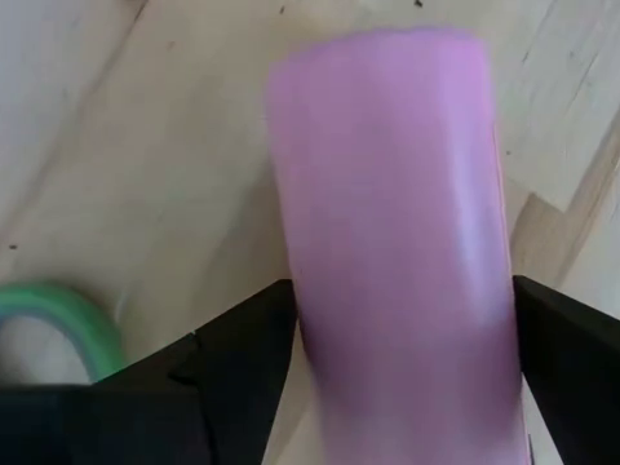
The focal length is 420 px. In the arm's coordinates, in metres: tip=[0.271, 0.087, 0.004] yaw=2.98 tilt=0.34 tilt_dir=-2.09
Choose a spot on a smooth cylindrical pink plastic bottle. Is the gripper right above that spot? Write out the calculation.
Smooth cylindrical pink plastic bottle: at (392, 233)
Where the gripper would land: (409, 302)
Offset right in the picture ≈ -0.009 m
Offset up in the picture ≈ 0.019 m
Picture right, in the arm's axes = (cos(yaw), sin(yaw)) = (cos(2.98), sin(2.98)) = (-0.987, 0.161)
Picture up, in the arm's axes = (-sin(yaw), cos(yaw)) = (-0.161, -0.987)
Move = offset right * picture right + offset up * picture up = -0.009 * (-0.987, 0.161) + 0.019 * (-0.161, -0.987) = (0.006, -0.020) m
New position = tip + move = (0.271, 0.087) + (0.006, -0.020) = (0.277, 0.067) m
Length of the move = sqrt(0.006^2 + (-0.020)^2) = 0.021 m
Lined up (within 0.02 m)? 0.021 >= 0.02, so no
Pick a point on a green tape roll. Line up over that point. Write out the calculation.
Green tape roll: at (30, 328)
Where the gripper would land: (409, 302)
Offset right in the picture ≈ -0.103 m
Offset up in the picture ≈ -0.009 m
Picture right, in the arm's axes = (cos(yaw), sin(yaw)) = (cos(2.98), sin(2.98)) = (-0.987, 0.161)
Picture up, in the arm's axes = (-sin(yaw), cos(yaw)) = (-0.161, -0.987)
Move = offset right * picture right + offset up * picture up = -0.103 * (-0.987, 0.161) + (-0.009) * (-0.161, -0.987) = (0.103, -0.008) m
New position = tip + move = (0.271, 0.087) + (0.103, -0.008) = (0.374, 0.079) m
Length of the move = sqrt(0.103^2 + (-0.008)^2) = 0.103 m
Already lined up (within 0.02 m)? 0.103 >= 0.02, so no
